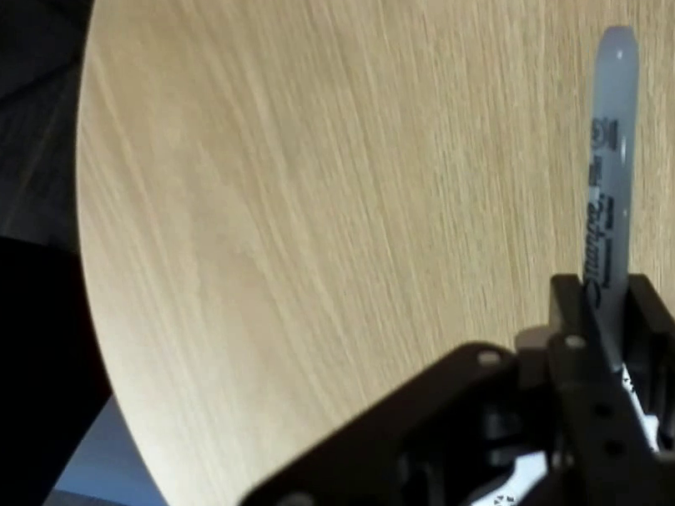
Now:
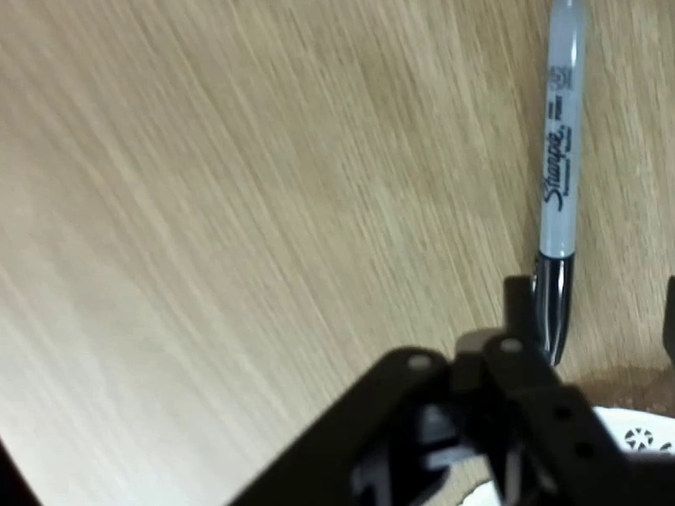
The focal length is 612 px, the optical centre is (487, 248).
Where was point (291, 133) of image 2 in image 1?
[401, 104]
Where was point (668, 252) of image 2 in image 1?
[671, 239]
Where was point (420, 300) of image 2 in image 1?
[472, 250]
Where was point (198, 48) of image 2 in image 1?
[346, 30]
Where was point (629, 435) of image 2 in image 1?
hidden
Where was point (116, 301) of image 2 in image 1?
[227, 217]
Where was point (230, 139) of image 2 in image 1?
[353, 101]
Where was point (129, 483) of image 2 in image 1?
[194, 374]
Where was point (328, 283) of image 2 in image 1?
[402, 226]
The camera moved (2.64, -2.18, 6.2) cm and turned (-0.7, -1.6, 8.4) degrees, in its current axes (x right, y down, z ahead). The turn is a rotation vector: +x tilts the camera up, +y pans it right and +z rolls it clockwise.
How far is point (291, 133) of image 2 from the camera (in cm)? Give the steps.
Same point in image 1: (401, 104)
Lens distortion: small
With the camera's turn undone = (401, 104) rotated by (0.7, 1.6, -8.4) degrees = (397, 110)
Parallax in x = 397 - 291 = 106 px
Pixels from centre = 397 - 487 = -90 px
Depth = (focal length · move right - pixels from centre · move ahead) / parallax = (612 · 2.64 - (-90) · 6.2) / 106 = (1615.68 - (-558)) / 106 = 2173.68 / 106 = 20.5 cm
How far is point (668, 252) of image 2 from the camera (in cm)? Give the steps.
Same point in image 1: (671, 239)
Lens distortion: small
With the camera's turn undone = (671, 239) rotated by (0.7, 1.6, -8.4) degrees = (686, 203)
Parallax in y = 203 - 252 = -49 px
Pixels from centre = 203 - 248 = -45 px
Depth = (focal length · move down - pixels from centre · move ahead) / parallax = (612 · (-2.18) - (-45) · 6.2) / (-49) = (-1334.16 - (-279)) / (-49) = -1055.16 / (-49) = 21.5 cm
